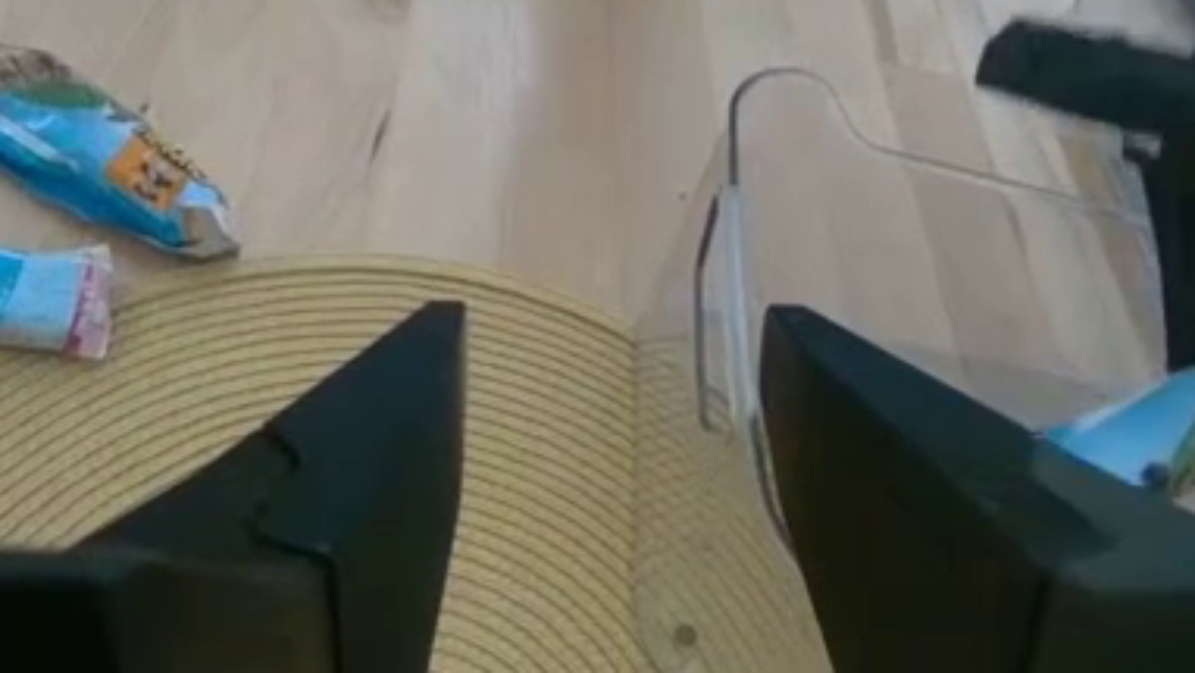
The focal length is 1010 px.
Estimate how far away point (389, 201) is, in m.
0.377
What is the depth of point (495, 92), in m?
0.430
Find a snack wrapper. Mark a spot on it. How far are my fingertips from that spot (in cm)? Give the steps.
Where the fingertips would meet: at (615, 366), depth ≈ 10.9 cm
Snack wrapper: at (73, 145), depth ≈ 33.3 cm
Ahead = object depth - fingertip depth = 33.3 - 10.9 = 22.4 cm
Right of the fingertips ≈ -15.8 cm
Down from the fingertips ≈ -3.5 cm
Distance = √(ahead² + right² + down²) = √(22.4² + (-15.8)² + (-3.5)²) = 27.6 cm
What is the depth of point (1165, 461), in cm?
26.0
